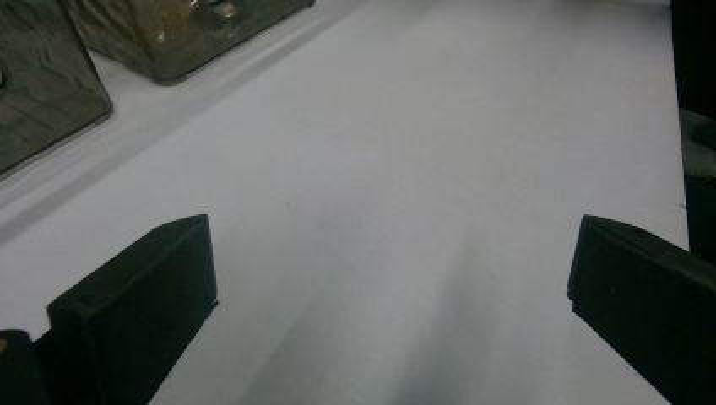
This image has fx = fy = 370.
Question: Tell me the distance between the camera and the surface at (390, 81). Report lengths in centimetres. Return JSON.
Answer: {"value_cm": 23.1}

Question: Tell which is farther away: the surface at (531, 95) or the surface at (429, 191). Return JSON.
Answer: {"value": "surface at (531, 95)"}

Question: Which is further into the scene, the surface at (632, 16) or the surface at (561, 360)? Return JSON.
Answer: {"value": "surface at (632, 16)"}

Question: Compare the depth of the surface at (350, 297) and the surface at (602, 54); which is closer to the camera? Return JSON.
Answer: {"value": "surface at (350, 297)"}

